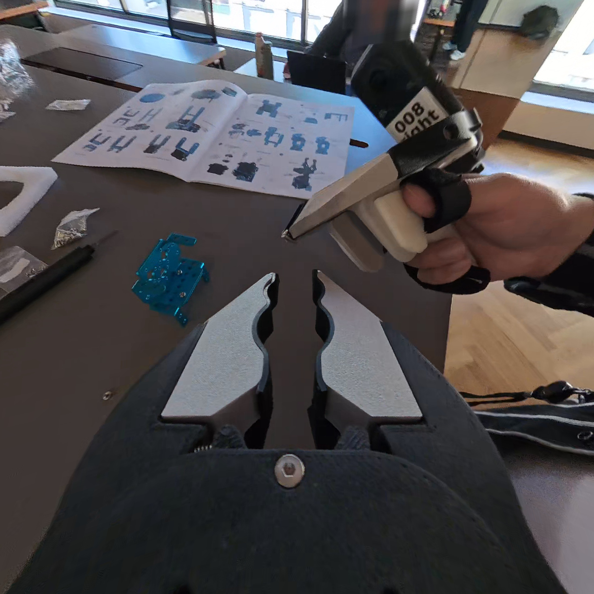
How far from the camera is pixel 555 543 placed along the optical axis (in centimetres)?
13.7

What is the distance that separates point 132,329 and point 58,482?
4.39 inches

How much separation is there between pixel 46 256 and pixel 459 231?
1.287 feet

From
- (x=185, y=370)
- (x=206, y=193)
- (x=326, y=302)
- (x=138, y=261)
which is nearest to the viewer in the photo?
(x=185, y=370)

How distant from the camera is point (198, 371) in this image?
0.250ft

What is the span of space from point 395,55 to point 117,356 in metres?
0.316

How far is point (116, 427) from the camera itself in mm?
62

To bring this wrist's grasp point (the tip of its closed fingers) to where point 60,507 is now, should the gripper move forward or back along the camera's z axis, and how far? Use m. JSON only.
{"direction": "back", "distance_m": 0.104}

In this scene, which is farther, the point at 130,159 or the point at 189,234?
the point at 130,159

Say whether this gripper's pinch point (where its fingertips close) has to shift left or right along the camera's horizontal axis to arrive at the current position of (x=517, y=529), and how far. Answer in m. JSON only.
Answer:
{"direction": "right", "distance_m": 0.041}

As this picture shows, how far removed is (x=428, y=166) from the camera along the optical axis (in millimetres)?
138

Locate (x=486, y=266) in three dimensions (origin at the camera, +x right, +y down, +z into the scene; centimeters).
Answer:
(13.7, -2.2, 18.0)

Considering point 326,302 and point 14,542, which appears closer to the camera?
point 326,302

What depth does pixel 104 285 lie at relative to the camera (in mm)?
248

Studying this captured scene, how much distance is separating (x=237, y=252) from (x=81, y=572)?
0.840ft

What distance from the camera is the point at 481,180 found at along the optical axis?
0.480ft

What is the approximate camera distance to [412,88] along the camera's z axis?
0.186m

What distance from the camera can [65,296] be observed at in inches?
9.46

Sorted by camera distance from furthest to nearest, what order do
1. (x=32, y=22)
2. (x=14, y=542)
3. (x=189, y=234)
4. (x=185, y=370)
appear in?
(x=32, y=22), (x=189, y=234), (x=14, y=542), (x=185, y=370)

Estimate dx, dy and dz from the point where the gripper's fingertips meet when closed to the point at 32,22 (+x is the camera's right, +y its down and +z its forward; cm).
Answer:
(-216.6, -224.1, 189.2)

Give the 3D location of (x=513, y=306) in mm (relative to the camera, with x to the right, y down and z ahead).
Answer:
(1197, 51, 1381)

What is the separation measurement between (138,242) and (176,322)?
0.392ft

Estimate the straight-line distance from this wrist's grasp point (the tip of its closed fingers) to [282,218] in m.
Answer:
0.176

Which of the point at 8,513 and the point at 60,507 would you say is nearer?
the point at 60,507

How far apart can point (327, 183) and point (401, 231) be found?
241mm

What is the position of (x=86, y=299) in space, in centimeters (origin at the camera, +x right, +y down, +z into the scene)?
(-20.2, 0.2, 24.0)

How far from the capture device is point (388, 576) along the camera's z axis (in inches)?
1.50
